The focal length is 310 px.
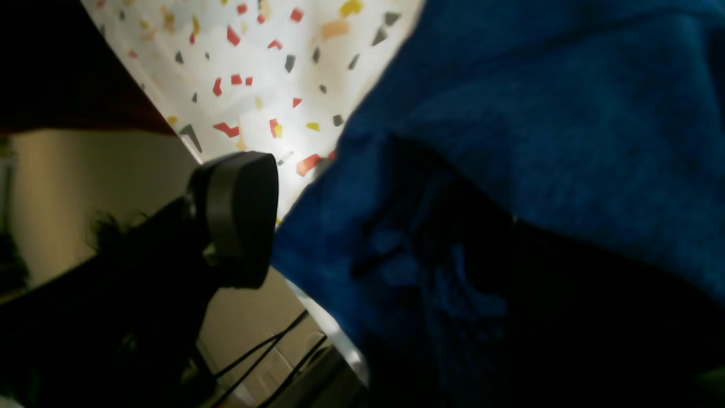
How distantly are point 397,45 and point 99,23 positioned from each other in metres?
0.26

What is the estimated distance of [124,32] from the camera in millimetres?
243

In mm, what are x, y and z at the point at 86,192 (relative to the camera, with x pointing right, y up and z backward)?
(-1726, 71, -1921)

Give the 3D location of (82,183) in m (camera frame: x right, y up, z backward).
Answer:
(-1.745, 0.127, -1.917)

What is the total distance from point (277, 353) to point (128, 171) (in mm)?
1241

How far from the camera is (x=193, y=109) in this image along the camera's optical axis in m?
0.22

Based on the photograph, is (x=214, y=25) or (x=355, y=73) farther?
(x=214, y=25)

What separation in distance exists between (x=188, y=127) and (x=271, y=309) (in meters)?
1.20

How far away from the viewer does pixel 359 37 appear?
6.31 inches

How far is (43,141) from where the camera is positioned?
82.96 inches

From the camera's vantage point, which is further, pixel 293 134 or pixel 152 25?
pixel 152 25

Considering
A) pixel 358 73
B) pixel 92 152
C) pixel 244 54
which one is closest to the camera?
pixel 358 73

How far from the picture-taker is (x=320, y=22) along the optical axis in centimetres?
17.0

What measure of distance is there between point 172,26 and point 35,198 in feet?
10.43

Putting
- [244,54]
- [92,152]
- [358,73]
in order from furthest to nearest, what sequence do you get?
[92,152] > [244,54] > [358,73]

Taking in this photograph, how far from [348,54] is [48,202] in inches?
121.06

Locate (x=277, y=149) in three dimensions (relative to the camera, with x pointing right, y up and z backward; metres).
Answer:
(-0.055, 0.035, -0.199)

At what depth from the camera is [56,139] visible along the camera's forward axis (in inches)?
78.67

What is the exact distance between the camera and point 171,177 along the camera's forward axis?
1461 millimetres

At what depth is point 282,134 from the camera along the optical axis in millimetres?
195

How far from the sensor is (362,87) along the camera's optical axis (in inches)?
6.44

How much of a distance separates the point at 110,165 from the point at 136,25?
1.93 metres
